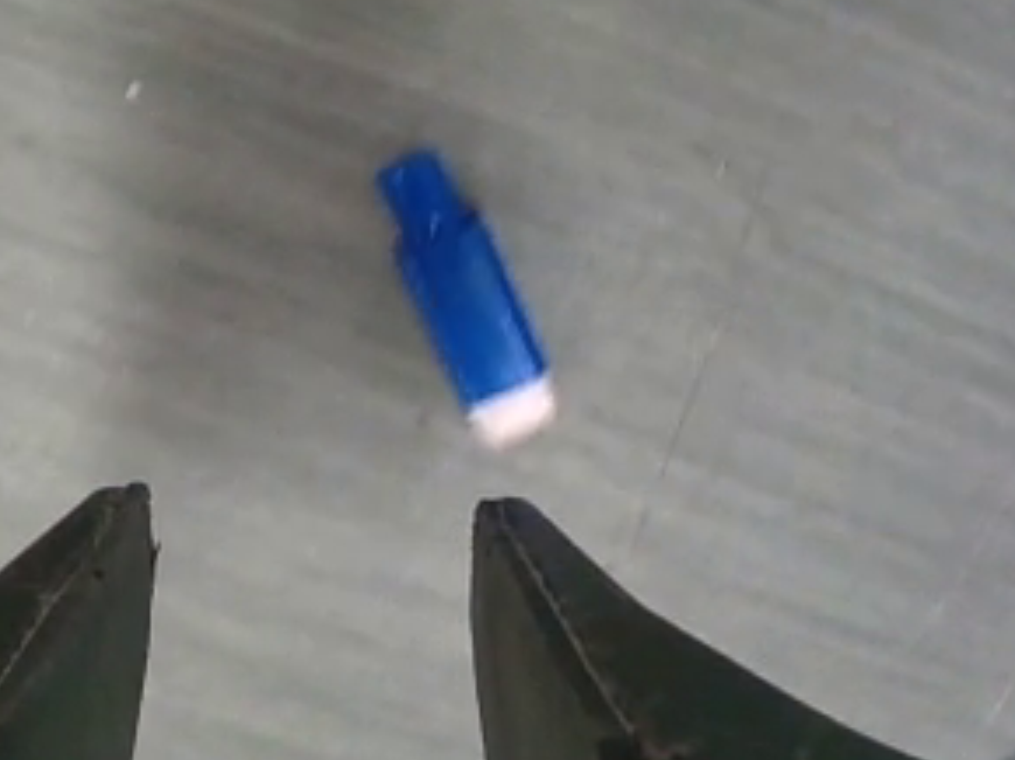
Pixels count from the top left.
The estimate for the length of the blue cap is 3.4 centimeters.
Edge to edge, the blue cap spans 1.3 centimeters.
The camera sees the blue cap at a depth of 17.9 centimeters.
